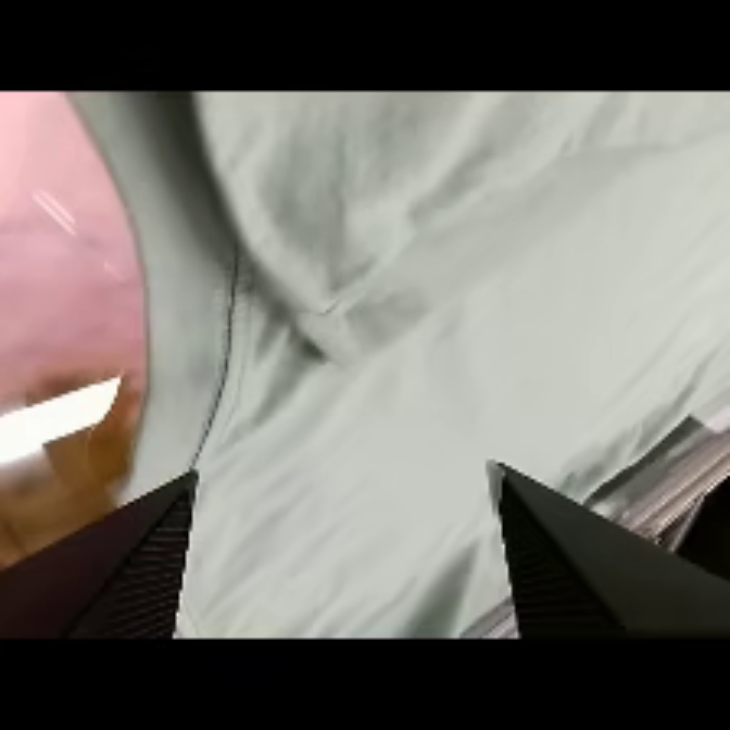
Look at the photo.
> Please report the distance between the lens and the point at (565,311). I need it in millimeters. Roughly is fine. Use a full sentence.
Relative to the camera, the point at (565,311) sits at a depth of 357 mm.
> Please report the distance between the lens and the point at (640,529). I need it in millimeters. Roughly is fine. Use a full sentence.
Relative to the camera, the point at (640,529) sits at a depth of 689 mm.
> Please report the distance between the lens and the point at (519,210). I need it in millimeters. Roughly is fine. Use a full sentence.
Relative to the camera, the point at (519,210) sits at a depth of 288 mm.
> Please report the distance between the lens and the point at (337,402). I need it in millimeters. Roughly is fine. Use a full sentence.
Relative to the camera, the point at (337,402) sits at a depth of 281 mm.
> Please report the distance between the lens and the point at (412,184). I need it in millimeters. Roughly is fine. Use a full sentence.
Relative to the camera, the point at (412,184) sits at a depth of 243 mm.
